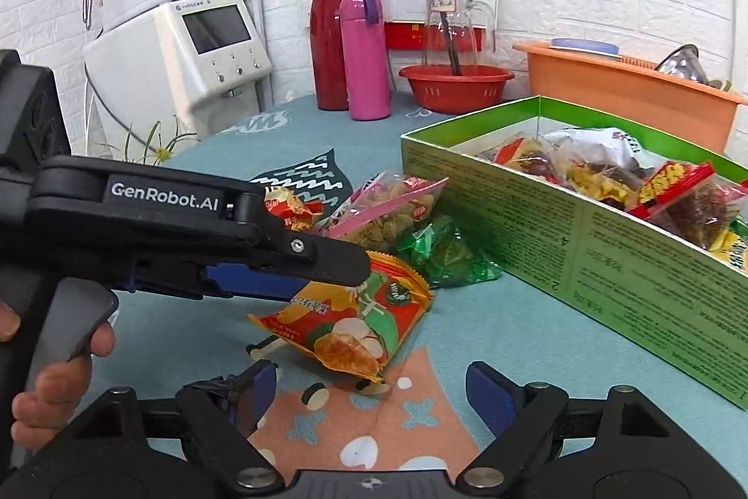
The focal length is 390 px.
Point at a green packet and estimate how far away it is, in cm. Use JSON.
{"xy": [435, 250], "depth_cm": 21.3}
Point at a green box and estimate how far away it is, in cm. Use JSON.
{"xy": [655, 288], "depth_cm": 15.2}
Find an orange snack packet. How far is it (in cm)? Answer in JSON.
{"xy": [351, 330], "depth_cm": 17.1}
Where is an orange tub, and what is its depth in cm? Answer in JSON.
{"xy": [559, 79], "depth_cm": 36.7}
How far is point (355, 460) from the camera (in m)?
0.147
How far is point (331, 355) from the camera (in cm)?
16.5
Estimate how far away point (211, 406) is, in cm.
7.8
